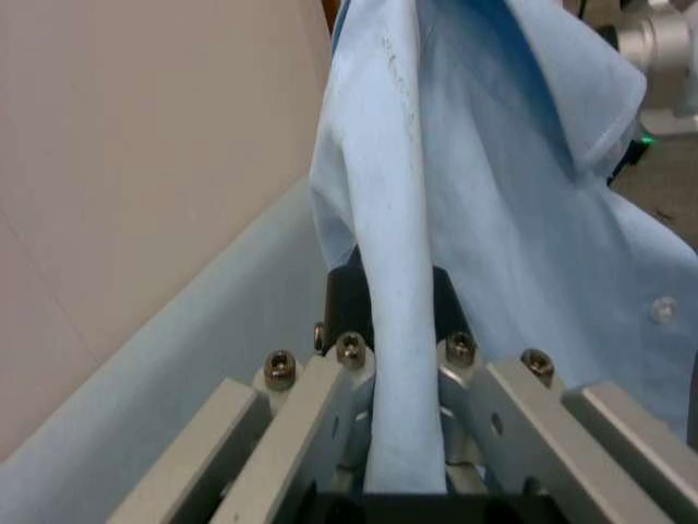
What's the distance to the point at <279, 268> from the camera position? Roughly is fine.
about 70 centimeters

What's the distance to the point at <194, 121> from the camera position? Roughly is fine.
about 66 centimeters

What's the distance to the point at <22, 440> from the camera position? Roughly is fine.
about 47 centimeters

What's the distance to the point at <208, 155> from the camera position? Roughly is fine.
about 68 centimeters

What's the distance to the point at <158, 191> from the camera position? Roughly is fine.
about 61 centimeters

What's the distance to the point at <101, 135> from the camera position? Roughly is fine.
about 54 centimeters

